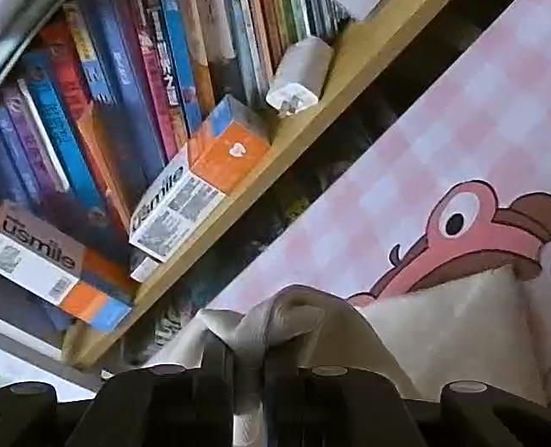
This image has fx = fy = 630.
**Question:** Point 544,219 or point 101,173: which one is farther away from the camera?
**Answer:** point 101,173

**Question:** Determine whether point 395,220 is positioned farther from the camera than point 132,175. (yes/no)
**Answer:** no

**Question:** At what distance from the camera does point 16,107 appear? Round it.
**Answer:** 20 inches

**Question:** Depth of point 310,256 from the viewer? Round it.
**Answer:** 18 inches

